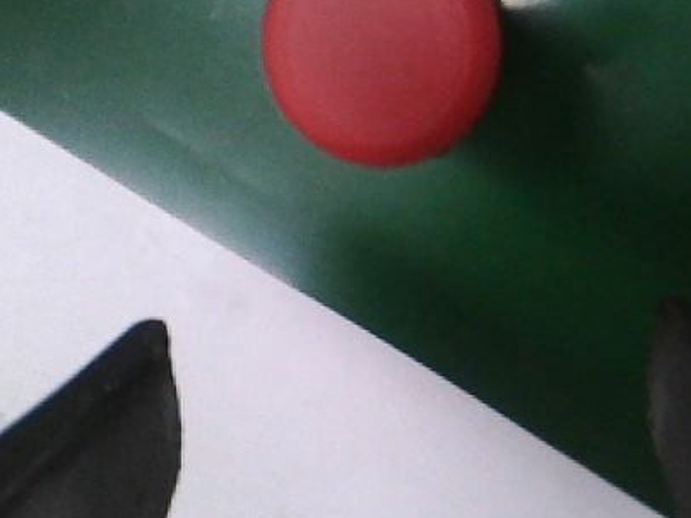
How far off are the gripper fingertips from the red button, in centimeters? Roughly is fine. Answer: 5 cm
